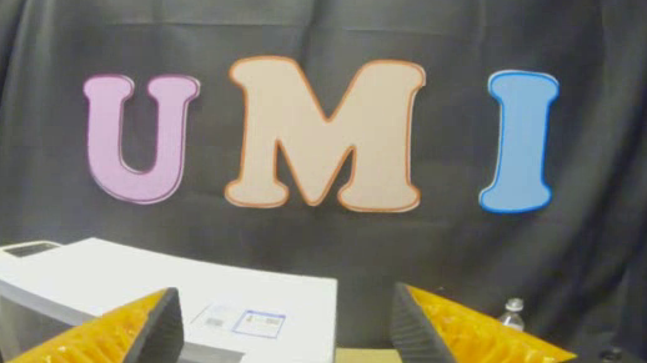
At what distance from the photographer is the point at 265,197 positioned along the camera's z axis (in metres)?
0.773

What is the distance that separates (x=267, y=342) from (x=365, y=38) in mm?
636

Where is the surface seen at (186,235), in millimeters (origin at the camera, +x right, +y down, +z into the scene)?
(-278, 132, 789)

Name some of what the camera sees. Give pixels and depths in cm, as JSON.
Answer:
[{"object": "microwave", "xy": [219, 336], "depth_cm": 36.2}, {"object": "bottle", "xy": [511, 314], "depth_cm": 64.6}]

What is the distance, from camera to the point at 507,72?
2.338 feet

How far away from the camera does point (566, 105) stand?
2.318ft

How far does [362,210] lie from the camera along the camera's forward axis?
764 mm

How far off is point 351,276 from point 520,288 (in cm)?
36.9

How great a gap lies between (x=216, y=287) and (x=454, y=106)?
21.84 inches

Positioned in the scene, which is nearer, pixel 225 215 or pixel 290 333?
pixel 290 333

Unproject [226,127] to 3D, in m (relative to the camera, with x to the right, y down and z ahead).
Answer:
(-0.191, -0.119, 0.769)

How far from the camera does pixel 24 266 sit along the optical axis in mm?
397

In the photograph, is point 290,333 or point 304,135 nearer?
point 290,333

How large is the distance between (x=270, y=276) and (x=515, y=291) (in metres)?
0.532

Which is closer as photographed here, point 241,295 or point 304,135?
point 241,295

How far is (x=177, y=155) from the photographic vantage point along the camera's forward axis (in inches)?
30.23

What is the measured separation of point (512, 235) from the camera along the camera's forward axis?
749 mm

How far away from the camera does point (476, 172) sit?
742mm
